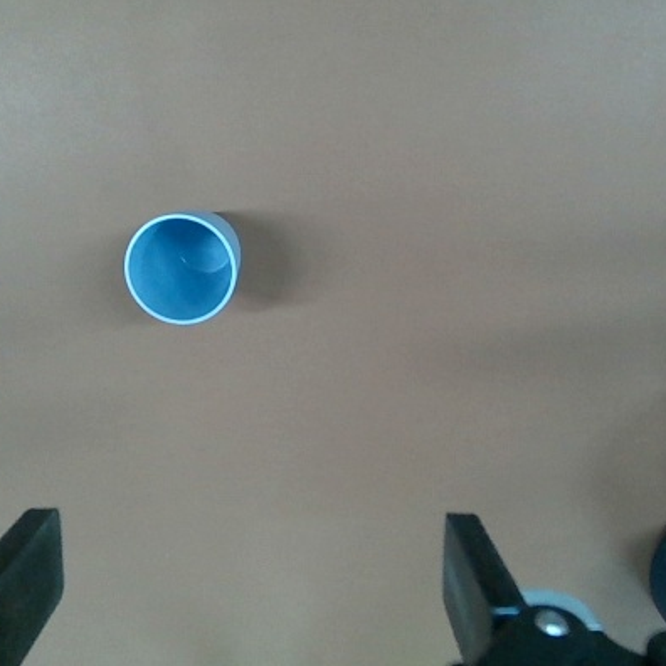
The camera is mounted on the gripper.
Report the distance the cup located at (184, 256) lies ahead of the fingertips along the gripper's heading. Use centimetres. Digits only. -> 40.5
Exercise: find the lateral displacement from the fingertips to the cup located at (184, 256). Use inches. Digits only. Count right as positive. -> -3.4
